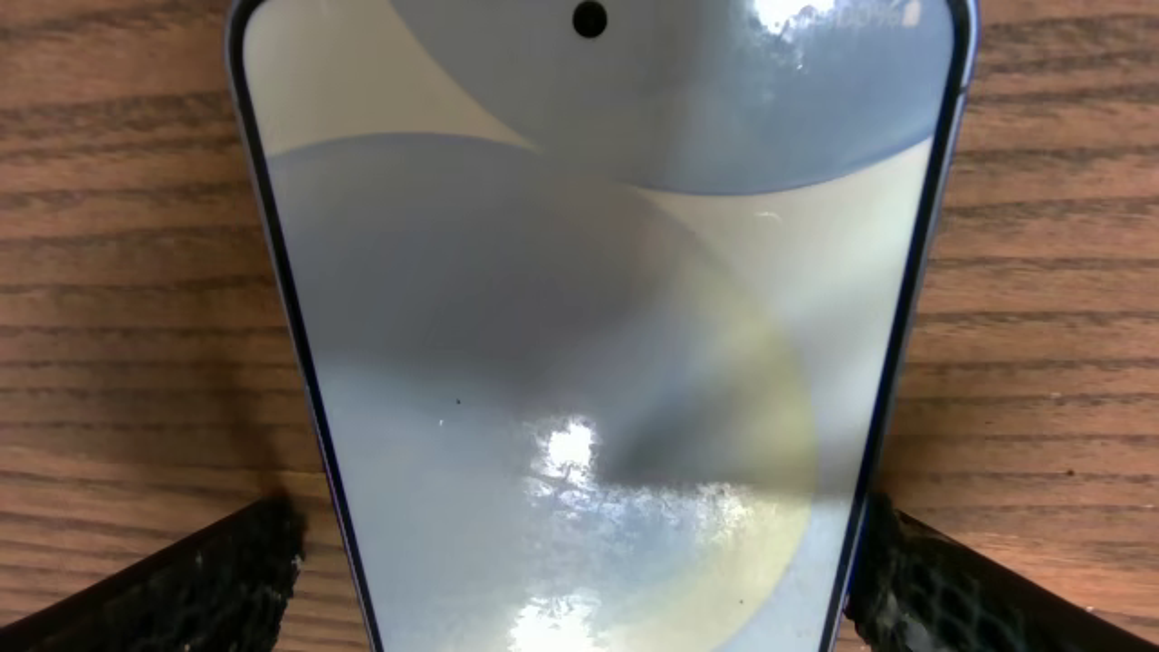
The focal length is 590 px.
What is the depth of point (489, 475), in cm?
8.2
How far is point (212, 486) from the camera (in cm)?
9.3
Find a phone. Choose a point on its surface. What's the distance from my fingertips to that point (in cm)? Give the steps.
Where the fingertips would meet: at (575, 535), depth ≈ 9.5 cm
Phone: at (602, 192), depth ≈ 6.5 cm
Ahead = object depth - fingertip depth = 6.5 - 9.5 = -3.0 cm
Right of the fingertips ≈ 0.3 cm
Down from the fingertips ≈ -4.9 cm
Distance = √(ahead² + right² + down²) = √((-3.0)² + 0.3² + (-4.9)²) = 5.8 cm
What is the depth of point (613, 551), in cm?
8.7
